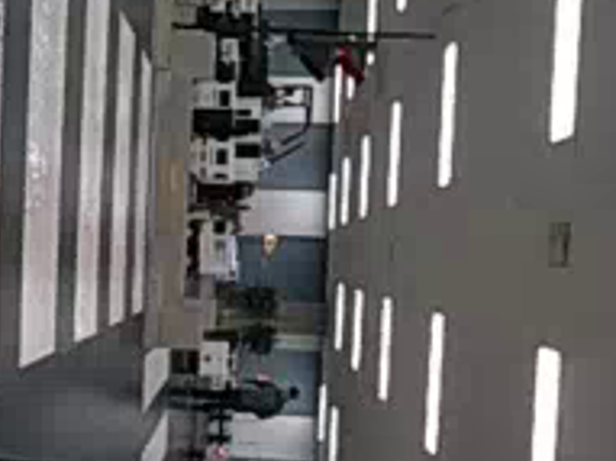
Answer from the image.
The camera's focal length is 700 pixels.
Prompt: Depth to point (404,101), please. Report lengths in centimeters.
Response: Depth: 834.6 cm.

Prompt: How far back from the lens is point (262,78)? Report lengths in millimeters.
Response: It's roughly 10128 mm from the lens.

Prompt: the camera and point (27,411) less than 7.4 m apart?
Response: Yes

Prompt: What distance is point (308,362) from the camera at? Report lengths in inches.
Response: Its depth is about 467.4 in.

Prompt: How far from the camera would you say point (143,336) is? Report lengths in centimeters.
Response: 631.2 cm from the camera.

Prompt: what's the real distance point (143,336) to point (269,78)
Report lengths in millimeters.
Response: Somewhere around 5818 mm.

